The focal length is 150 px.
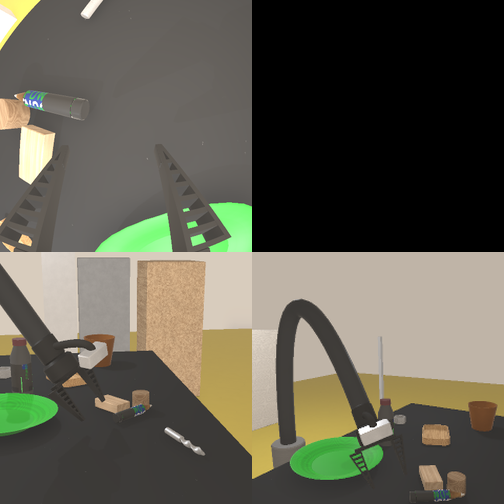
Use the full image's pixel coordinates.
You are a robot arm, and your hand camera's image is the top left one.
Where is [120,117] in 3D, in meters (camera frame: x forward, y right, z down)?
(0.129, -0.004, -0.007)

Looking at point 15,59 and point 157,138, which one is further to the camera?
point 15,59

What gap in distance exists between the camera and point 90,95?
13.3cm

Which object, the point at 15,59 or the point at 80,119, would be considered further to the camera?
the point at 15,59

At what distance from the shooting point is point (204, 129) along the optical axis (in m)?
0.118

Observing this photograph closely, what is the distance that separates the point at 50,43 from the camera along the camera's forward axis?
137 millimetres

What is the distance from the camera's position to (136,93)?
126 millimetres

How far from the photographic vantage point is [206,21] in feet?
0.355

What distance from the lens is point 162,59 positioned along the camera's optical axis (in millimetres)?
120

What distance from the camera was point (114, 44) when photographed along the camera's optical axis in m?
0.126

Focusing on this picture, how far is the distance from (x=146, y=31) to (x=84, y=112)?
97 millimetres

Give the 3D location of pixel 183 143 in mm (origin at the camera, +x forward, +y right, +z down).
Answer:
(121, 50, 15)

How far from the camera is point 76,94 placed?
0.443ft

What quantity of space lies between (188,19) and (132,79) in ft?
0.288

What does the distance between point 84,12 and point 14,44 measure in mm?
126

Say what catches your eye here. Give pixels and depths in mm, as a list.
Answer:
- cylinder [10,114]: 117 mm
- marker [56,104]: 119 mm
- block [34,151]: 127 mm

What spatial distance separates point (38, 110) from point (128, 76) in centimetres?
10.6
